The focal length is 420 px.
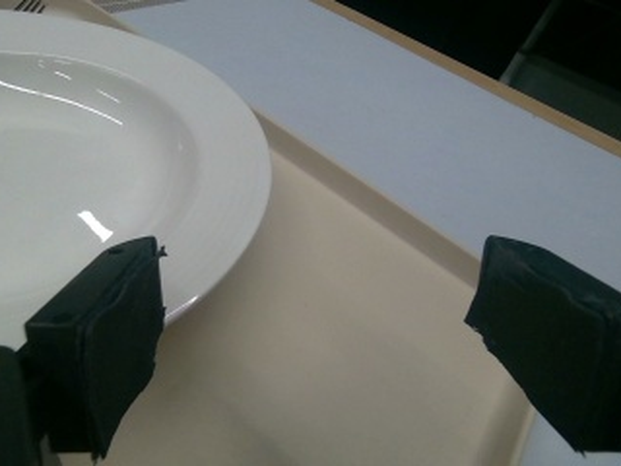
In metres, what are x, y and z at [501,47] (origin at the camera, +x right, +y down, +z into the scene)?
(0.663, -0.647, 1.513)

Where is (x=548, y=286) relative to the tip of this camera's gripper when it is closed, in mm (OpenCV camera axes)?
(41, 3, -37)

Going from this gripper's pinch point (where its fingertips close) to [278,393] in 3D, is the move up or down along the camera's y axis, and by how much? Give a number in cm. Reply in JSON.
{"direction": "down", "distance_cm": 4.9}

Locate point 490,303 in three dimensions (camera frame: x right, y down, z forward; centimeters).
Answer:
(3.7, 1.5, 9.1)

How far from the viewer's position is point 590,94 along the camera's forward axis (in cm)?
149.2

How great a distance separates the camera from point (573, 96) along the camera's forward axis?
4.974ft

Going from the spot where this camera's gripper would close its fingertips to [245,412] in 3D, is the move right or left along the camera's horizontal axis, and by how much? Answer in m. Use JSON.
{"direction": "left", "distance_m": 0.022}

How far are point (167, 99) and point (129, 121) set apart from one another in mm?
28

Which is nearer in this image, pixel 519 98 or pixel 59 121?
pixel 59 121

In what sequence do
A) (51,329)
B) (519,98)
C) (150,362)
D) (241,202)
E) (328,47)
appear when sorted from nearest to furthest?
(51,329) < (150,362) < (241,202) < (328,47) < (519,98)

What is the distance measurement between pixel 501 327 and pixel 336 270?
0.11 meters

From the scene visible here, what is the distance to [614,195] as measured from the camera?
316 mm

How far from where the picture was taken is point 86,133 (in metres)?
0.21

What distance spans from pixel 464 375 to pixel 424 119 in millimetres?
207

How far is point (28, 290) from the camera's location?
14.4 centimetres

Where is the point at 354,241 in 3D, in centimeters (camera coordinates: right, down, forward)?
(2.1, 0.4, 20.6)

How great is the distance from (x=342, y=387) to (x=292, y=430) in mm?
25

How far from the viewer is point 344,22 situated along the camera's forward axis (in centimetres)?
42.5

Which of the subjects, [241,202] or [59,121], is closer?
[241,202]

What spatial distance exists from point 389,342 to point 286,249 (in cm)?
5.9

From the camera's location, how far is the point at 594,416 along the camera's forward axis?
0.07 metres

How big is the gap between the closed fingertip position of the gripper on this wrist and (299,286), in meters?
0.07

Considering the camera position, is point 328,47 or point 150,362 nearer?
point 150,362

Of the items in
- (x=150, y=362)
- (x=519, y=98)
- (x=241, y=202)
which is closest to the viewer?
(x=150, y=362)

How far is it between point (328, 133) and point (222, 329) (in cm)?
16.1

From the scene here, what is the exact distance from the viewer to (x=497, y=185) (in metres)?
0.28

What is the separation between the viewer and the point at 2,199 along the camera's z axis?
167mm
